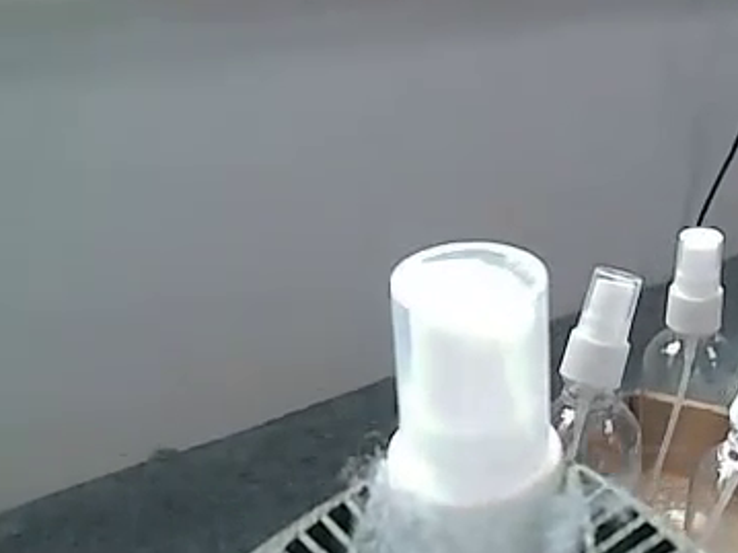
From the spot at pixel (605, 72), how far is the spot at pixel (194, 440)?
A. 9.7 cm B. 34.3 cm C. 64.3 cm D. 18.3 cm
B
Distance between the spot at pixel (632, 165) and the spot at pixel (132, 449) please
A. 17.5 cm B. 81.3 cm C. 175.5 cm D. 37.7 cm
D
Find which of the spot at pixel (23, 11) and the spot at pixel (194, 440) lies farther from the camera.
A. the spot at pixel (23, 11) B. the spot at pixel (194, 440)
B
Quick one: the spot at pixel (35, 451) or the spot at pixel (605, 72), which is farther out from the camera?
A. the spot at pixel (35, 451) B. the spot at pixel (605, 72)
B
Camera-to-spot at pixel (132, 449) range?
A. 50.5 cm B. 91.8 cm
A
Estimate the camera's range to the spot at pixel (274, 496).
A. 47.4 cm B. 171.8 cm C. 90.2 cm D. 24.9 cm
A
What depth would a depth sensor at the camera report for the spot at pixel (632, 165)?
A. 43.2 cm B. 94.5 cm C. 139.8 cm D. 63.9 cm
D
